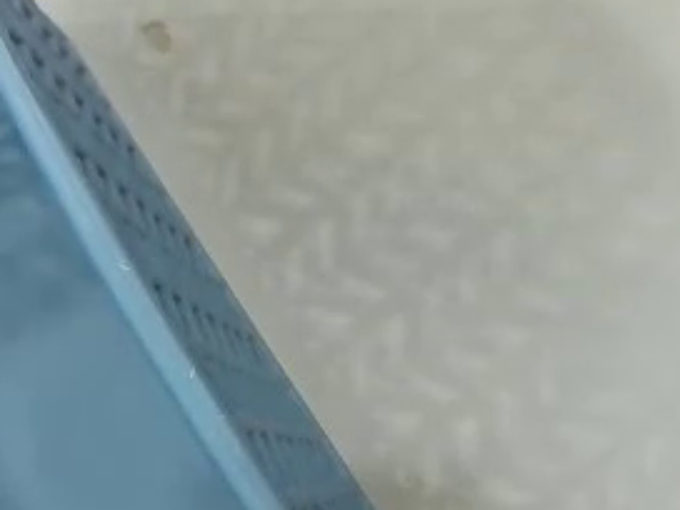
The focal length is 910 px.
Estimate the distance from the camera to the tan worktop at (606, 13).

approximately 0.257 m

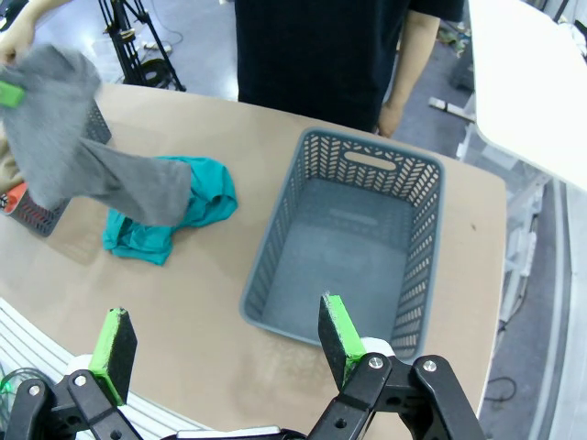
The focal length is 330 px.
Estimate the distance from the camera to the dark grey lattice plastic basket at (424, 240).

approximately 0.450 m

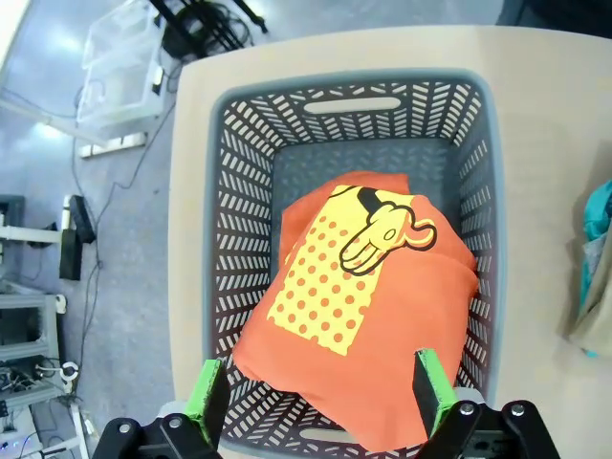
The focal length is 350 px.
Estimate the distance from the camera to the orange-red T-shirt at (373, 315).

approximately 0.218 m

